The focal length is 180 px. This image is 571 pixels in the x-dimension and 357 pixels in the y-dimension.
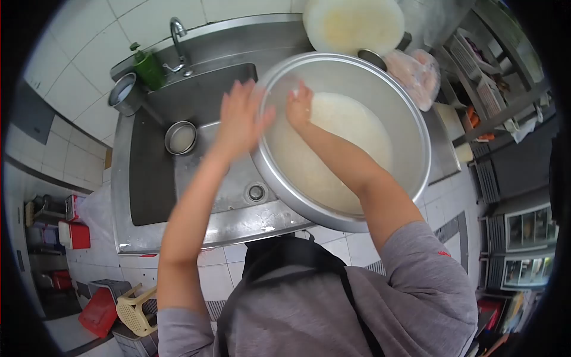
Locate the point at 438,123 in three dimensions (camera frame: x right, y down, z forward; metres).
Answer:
(0.683, -0.251, 0.575)

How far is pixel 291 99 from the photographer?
420 mm

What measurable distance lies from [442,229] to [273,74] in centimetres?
204.8

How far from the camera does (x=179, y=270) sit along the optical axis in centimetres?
21.0

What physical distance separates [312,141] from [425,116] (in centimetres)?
61.3

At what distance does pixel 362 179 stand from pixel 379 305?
0.185 meters

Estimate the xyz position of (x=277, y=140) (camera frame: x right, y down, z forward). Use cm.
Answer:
(-2.3, -10.1, 46.7)

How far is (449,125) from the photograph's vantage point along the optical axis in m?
0.620

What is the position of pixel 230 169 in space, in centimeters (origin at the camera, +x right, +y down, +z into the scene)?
(-24.7, -4.1, 79.3)

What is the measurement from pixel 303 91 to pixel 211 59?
43.4 cm

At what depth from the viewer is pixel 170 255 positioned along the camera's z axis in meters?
0.215

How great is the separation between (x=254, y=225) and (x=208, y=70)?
589mm

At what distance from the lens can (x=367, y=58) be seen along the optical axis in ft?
1.646

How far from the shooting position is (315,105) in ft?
1.711

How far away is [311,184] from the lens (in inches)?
18.04

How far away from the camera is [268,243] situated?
1.417ft

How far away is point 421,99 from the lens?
529 mm
